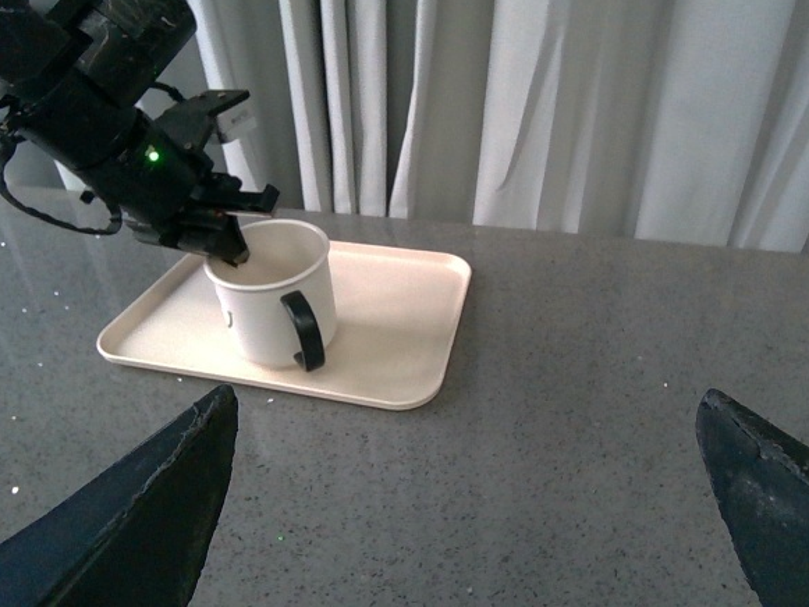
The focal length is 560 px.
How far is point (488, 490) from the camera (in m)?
0.361
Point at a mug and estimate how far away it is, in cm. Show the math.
Location: (277, 301)
Endpoints: (220, 302), (331, 291)
Size in the image = √((331 − 220)² + (302 − 291)²) = 112 px
Actual size ≈ 8.4 cm
Distance from the camera = focal length × actual size ÷ size in the image = 560 × 8.4 ÷ 112 = 42.0 cm
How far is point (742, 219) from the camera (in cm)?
60.3
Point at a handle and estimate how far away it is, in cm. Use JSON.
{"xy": [312, 357], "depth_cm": 41.9}
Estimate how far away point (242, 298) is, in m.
0.410
